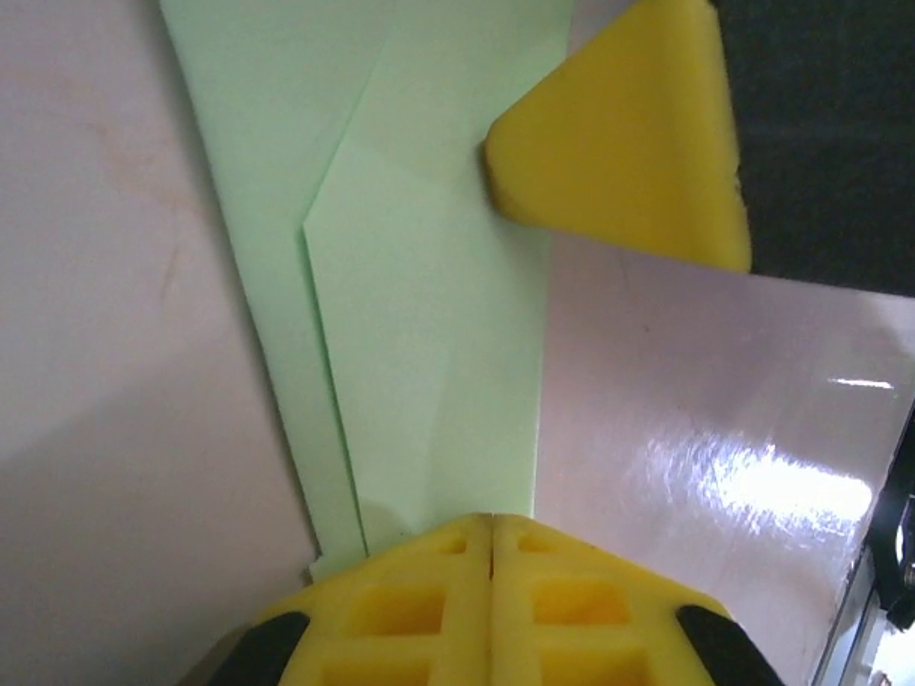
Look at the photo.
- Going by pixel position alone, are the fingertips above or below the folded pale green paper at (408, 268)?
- Below
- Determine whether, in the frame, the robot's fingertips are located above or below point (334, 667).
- Above
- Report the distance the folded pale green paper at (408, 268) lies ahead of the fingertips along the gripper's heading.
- ~1.2 cm
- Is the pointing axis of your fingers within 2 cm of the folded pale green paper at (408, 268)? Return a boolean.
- False
